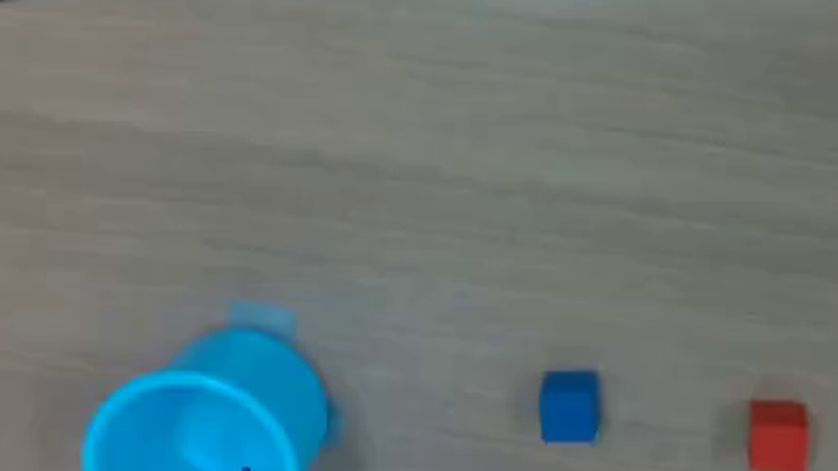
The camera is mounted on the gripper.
[request] Should the camera swing right or left to carry the blue cube @ (571, 408) away from the centre of the view?
Options: left | right
[reply] left
[request] For a narrow frame that holds only half the photo, right or left, which half should go in so the blue cube @ (571, 408) is excluded?
Options: right | left
[reply] left
